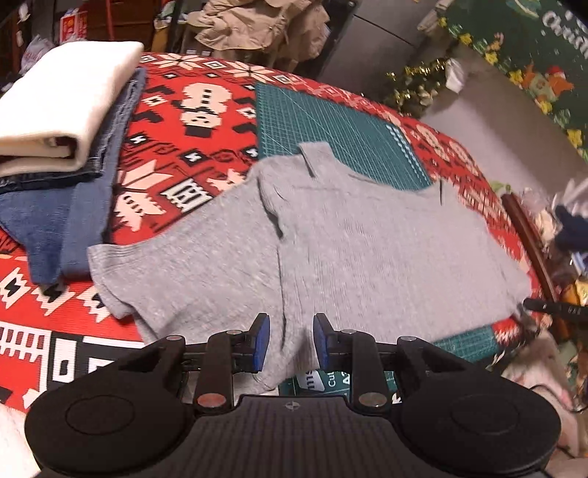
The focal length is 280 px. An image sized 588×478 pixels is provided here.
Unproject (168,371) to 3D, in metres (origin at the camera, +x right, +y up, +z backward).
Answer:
(-0.037, -0.034, -0.071)

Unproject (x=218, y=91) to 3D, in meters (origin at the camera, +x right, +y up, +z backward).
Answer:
(-0.105, 0.234, -0.327)

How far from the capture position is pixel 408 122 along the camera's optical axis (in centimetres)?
53.1

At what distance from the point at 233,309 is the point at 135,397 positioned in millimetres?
122

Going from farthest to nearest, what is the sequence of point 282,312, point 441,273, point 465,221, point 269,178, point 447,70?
point 447,70 → point 465,221 → point 441,273 → point 269,178 → point 282,312

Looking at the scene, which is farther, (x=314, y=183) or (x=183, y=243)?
(x=314, y=183)

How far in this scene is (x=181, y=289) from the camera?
168 millimetres

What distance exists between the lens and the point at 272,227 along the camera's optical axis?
225 millimetres

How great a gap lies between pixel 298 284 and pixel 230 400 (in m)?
0.147

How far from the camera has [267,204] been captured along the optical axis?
230 millimetres

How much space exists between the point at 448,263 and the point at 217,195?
0.267 metres

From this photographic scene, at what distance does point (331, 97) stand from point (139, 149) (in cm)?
36.8

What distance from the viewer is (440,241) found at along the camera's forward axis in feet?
0.993

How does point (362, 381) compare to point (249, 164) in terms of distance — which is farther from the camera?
point (249, 164)

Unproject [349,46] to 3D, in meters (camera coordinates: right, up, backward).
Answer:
(0.332, 1.237, -1.238)

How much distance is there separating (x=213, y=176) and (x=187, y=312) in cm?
13.9

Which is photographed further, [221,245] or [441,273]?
[441,273]

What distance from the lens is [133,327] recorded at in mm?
153

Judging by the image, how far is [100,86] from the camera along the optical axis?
0.160 m

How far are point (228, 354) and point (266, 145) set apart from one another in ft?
0.848

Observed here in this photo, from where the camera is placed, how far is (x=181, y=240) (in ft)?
0.630

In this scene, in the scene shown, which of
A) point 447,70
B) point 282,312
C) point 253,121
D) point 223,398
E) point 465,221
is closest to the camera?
point 223,398

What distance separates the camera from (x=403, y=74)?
1248mm
